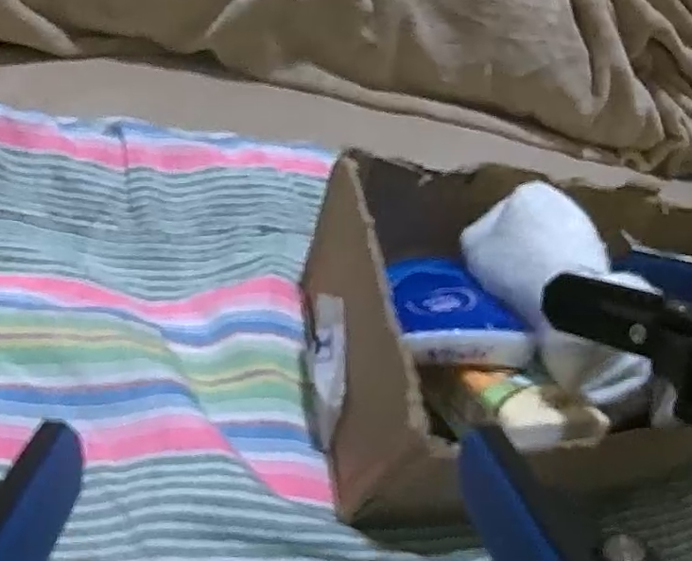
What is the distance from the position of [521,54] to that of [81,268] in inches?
15.10

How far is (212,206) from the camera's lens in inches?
10.54

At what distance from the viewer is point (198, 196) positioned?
26.8 centimetres

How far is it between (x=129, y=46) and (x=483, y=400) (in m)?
0.384

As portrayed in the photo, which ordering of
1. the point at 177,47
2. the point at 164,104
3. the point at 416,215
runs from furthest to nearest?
1. the point at 177,47
2. the point at 164,104
3. the point at 416,215

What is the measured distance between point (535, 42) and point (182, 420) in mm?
420

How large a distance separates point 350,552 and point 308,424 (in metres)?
0.051

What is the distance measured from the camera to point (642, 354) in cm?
14.7

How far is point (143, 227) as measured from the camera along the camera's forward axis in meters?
0.259

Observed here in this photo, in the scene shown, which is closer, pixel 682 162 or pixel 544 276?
pixel 544 276

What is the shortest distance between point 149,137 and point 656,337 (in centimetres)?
24.1

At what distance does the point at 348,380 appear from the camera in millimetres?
180

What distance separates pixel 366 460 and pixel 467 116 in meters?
0.372

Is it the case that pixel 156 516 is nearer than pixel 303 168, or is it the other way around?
pixel 156 516

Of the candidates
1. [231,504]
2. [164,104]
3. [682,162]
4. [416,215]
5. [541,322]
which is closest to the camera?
[231,504]

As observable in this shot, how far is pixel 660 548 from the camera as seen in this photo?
196 mm

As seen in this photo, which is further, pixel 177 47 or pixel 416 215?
pixel 177 47

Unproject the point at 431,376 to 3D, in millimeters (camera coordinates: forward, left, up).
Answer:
(191, -29, -32)

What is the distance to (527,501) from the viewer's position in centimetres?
9.1

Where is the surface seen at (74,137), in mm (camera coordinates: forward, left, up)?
(260, 134, 72)

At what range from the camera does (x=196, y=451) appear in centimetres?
16.9

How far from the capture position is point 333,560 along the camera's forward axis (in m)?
0.160

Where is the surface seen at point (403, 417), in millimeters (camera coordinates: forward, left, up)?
(145, -15, -35)
